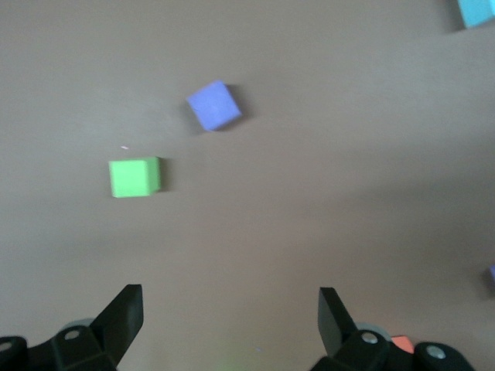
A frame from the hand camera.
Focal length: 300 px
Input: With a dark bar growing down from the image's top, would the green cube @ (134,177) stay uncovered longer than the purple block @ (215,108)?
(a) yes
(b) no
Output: a
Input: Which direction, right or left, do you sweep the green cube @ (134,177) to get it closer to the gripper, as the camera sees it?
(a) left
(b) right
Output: b
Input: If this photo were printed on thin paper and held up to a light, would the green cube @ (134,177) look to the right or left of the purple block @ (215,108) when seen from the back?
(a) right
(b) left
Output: a
